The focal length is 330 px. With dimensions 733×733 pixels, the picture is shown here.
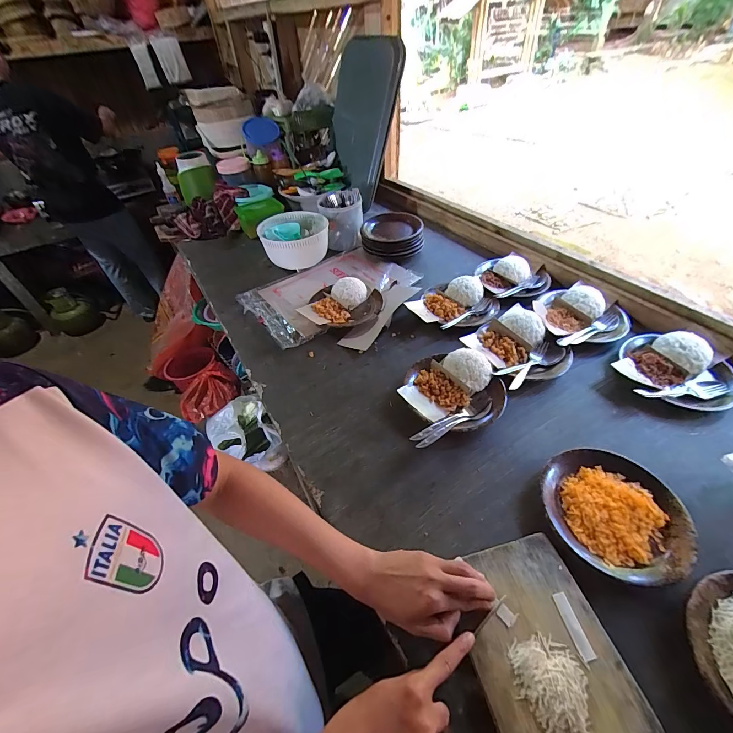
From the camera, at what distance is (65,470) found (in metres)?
0.224

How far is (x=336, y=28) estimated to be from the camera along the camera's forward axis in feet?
4.251

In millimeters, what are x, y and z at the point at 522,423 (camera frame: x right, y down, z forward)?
(284, 104, 606)

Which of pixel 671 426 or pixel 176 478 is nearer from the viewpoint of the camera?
pixel 176 478

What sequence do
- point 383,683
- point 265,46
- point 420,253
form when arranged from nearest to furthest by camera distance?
point 383,683 < point 420,253 < point 265,46

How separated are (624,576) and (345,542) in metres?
0.359

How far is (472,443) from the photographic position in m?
0.583

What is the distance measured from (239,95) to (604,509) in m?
1.818

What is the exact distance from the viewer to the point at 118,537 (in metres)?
0.234

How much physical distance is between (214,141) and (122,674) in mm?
1588

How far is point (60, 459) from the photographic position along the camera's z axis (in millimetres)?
225

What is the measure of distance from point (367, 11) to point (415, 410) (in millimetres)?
1367

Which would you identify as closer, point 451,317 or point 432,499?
point 432,499

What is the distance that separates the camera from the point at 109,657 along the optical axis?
196mm

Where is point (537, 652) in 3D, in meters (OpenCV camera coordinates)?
(0.194, 0.326, 0.379)

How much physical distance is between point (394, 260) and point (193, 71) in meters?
2.134

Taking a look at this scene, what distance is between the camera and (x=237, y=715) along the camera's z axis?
264mm

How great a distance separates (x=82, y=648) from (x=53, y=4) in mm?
2862

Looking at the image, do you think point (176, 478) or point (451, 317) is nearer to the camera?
point (176, 478)

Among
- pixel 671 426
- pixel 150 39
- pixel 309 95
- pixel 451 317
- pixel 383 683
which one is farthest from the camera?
pixel 150 39

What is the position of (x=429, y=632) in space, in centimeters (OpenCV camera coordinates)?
(7.2, 30.3, 38.0)

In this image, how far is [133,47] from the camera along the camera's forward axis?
1.866 metres

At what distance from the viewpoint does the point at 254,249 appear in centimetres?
117.8
